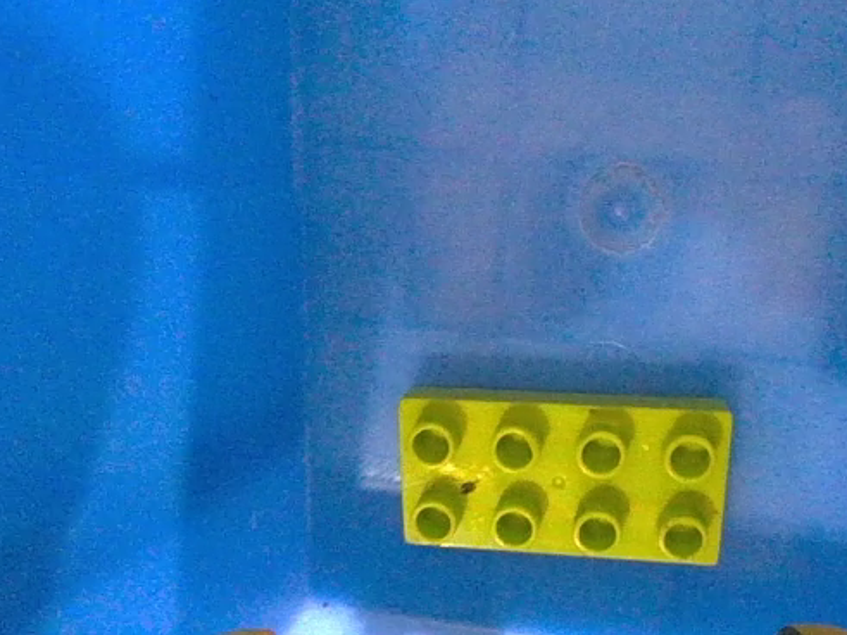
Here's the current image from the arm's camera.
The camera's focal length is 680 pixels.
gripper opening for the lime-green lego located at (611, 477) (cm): 3
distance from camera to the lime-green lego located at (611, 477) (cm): 13
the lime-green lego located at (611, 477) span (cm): 6
